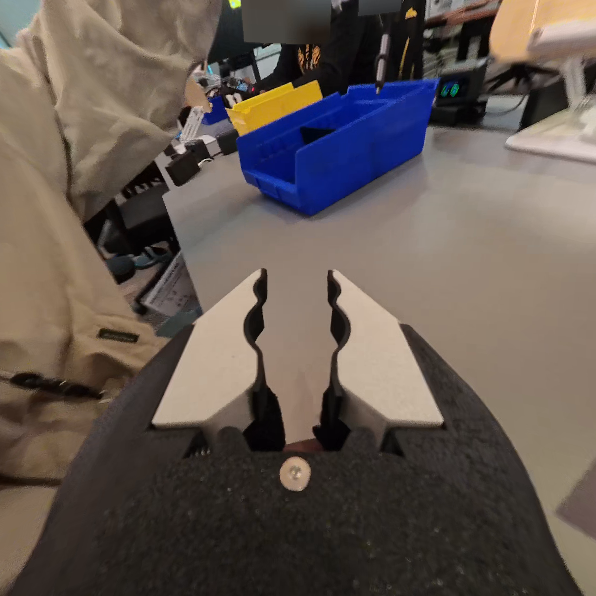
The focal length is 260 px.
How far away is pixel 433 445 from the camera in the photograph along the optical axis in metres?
0.057

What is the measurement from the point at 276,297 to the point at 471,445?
0.257 meters

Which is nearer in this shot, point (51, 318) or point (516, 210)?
point (51, 318)

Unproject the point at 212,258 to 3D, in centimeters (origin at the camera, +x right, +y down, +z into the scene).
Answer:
(-13.4, -6.3, 40.4)

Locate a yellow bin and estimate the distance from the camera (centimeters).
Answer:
(275, 103), 82.9 centimeters

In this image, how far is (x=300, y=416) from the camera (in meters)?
0.203

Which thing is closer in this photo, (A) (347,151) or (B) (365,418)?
(B) (365,418)

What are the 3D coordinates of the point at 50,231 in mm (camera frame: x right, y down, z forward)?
(-261, -71, 272)

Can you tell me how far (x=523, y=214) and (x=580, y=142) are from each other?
0.648ft

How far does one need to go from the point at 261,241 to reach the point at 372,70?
123.4 centimetres

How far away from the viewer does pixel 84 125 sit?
1.097 ft

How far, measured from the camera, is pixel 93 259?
0.307 m

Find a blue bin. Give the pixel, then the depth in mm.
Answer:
(341, 151), 370 mm

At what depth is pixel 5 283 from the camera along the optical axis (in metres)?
0.226

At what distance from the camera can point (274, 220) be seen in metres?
0.440

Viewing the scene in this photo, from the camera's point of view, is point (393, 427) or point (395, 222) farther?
point (395, 222)

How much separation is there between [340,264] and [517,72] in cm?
329.3

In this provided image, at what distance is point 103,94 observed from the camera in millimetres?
337

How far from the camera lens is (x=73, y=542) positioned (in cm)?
4.5

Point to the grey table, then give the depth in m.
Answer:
[457,273], 0.261 m
